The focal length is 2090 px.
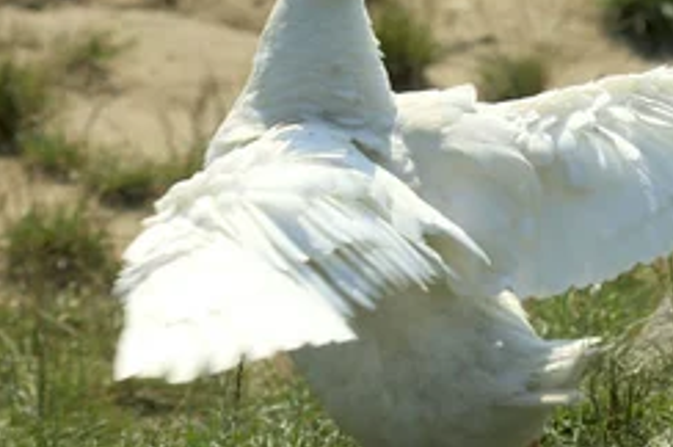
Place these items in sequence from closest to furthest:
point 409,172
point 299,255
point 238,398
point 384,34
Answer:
point 299,255 → point 409,172 → point 238,398 → point 384,34

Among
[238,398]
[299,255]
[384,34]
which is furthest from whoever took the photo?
[384,34]

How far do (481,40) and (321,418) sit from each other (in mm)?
3440

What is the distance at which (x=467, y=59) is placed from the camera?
29.5 ft

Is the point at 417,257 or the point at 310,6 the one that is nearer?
the point at 417,257

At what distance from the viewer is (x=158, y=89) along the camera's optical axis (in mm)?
8811

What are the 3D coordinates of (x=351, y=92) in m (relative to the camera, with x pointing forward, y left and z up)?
(5.26, -0.04, 0.33)

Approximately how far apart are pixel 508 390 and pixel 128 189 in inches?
142

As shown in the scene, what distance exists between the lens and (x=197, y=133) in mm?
8247

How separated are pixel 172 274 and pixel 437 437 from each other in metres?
0.86

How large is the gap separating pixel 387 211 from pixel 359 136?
599mm

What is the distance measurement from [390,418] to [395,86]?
13.5 feet

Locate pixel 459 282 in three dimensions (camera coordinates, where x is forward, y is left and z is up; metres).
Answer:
(4.73, -0.28, -0.13)

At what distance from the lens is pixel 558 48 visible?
908 centimetres

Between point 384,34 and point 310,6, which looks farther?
point 384,34

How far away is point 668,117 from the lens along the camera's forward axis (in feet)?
16.8

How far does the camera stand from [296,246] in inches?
169

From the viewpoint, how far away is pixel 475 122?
5.11 meters

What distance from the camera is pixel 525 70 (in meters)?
8.61

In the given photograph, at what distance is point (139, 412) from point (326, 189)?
2.35 metres

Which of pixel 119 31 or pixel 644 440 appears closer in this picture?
pixel 644 440

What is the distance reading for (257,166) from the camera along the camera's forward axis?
4676mm

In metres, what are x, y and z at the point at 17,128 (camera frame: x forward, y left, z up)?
(8.49, 1.29, 0.39)
